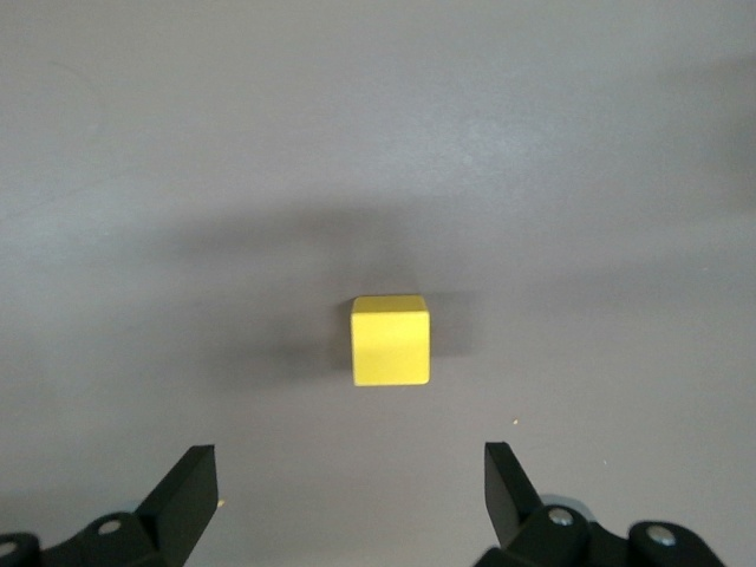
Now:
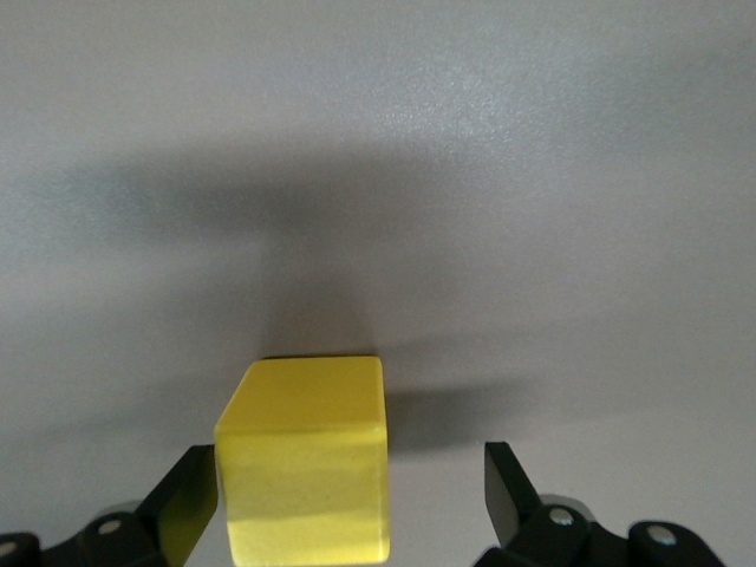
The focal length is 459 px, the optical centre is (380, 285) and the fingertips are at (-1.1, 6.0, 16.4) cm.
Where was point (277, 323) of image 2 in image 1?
[367, 279]
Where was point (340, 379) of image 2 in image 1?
[403, 303]
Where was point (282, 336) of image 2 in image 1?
[369, 286]
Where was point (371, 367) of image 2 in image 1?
[418, 298]
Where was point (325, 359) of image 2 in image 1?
[392, 297]
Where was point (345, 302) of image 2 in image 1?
[403, 268]
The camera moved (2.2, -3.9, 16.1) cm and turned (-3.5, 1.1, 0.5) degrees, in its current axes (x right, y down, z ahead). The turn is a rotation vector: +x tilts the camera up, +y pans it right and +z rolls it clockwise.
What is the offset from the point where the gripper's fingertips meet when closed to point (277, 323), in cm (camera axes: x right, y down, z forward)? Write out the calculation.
Match in image 1: (367, 279)
Lens distortion: small
With the camera's turn undone = (367, 279) rotated by (3.5, -1.1, -0.5) degrees = (358, 251)
Disparity in x = 358 − 277 = 81 px
Pixels from centre = 358 − 380 = -22 px
Depth = (focal length × move right − pixels from centre × move ahead) ÷ disparity = (459 × 2.2 − (-22) × 16.1) ÷ 81 = (1009.8 − (-354.2)) ÷ 81 = 1364 ÷ 81 = 16.8 cm
Right of the camera = (x − centre x) × depth ÷ focal length = (277 − 380) × 16.8 ÷ 459 = -3.8 cm
Down from the camera = (y − centre y) × depth ÷ focal length = (323 − 285) × 16.8 ÷ 459 = 1.4 cm
Offset = (right, down, depth) − fingertips = (-3.8, 1.4, 16.8) − (-1.1, 6.0, 16.4) = (-2.7, -4.6, 0.4) cm
Would closing now pinch that exact spot? no
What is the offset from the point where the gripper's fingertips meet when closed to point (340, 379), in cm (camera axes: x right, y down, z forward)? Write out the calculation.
Match in image 1: (403, 303)
Lens distortion: small
With the camera's turn undone = (403, 303) rotated by (3.5, -1.1, -0.5) degrees = (394, 275)
Disparity in y = 275 − 379 = -104 px
Pixels from centre = 275 − 285 = -10 px
Depth = (focal length × move down − pixels from centre × move ahead) ÷ disparity = (459 × (-3.9) − (-10) × 16.1) ÷ (-104) = (-1790.1 − (-161)) ÷ (-104) = -1629.1 ÷ (-104) = 15.7 cm
Right of the camera = (x − centre x) × depth ÷ focal length = (340 − 380) × 15.7 ÷ 459 = -1.4 cm
Down from the camera = (y − centre y) × depth ÷ focal length = (379 − 285) × 15.7 ÷ 459 = 3.2 cm
Offset = (right, down, depth) − fingertips = (-1.4, 3.2, 15.7) − (-1.1, 6.0, 16.4) = (-0.3, -2.8, -0.7) cm
Would closing now pinch that exact spot? no
